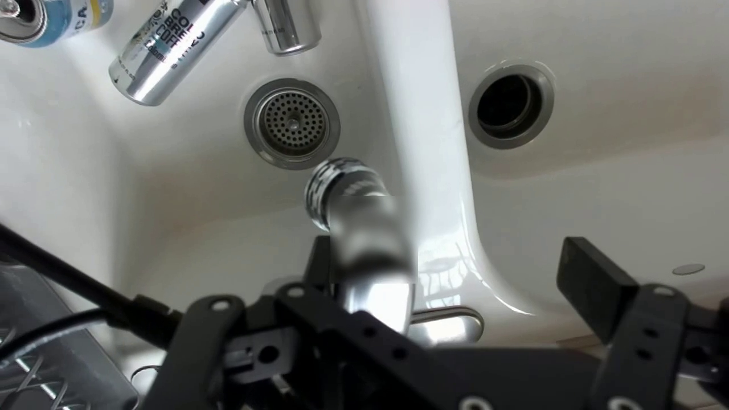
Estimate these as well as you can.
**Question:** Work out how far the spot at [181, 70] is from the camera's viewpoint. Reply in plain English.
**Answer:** Depth: 0.427 m.

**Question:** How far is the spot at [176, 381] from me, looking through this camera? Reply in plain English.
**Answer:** Close to 0.083 m.

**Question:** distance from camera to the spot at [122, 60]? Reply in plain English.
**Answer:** Around 0.413 m.

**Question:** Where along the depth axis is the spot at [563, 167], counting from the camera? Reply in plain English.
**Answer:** Its depth is about 0.620 m.

